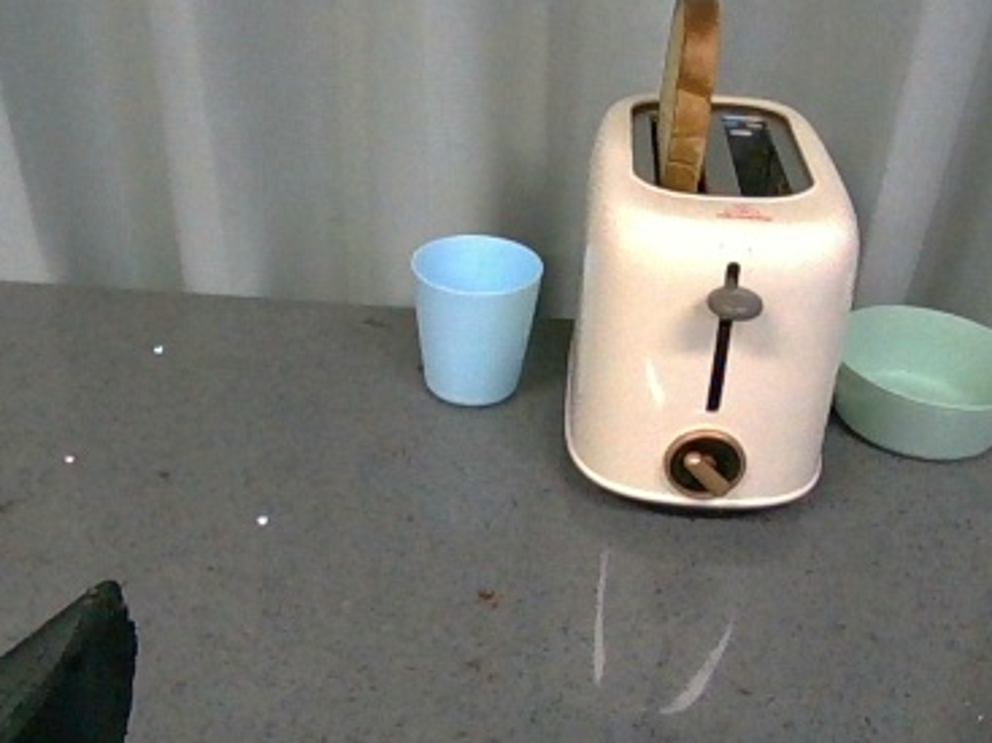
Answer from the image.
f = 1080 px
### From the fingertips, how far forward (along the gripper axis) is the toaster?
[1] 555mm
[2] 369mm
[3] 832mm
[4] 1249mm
2

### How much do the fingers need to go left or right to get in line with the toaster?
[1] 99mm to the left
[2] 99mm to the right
2

